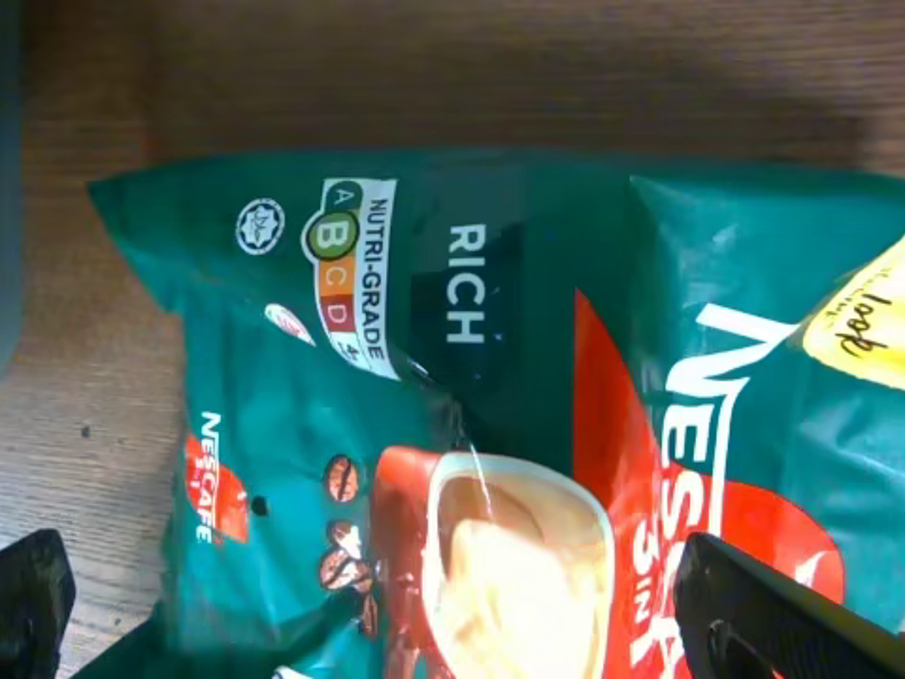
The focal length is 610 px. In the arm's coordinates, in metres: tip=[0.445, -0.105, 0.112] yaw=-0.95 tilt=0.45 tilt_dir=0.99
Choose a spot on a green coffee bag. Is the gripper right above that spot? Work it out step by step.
Green coffee bag: pixel (532, 474)
Where the gripper would land: (408, 492)
Offset right in the image ~ 0.026 m
Offset up in the image ~ 0.010 m
Image right, in the arm's axes = (cos(yaw), sin(yaw)) = (cos(-0.95), sin(-0.95)) = (0.582, -0.813)
Image up, in the arm's axes = (-sin(yaw), cos(yaw)) = (0.813, 0.582)
Move = offset right * image right + offset up * image up = 0.026 * (0.582, -0.813) + 0.010 * (0.813, 0.582) = (0.023, -0.015) m
Goal = tip + move = (0.445, -0.105) + (0.023, -0.015) = (0.468, -0.120) m
Length of the move = sqrt(0.023**2 + (-0.015)**2) = 0.027 m
Lined up (within 0.02 m)? 0.027 >= 0.02, so no
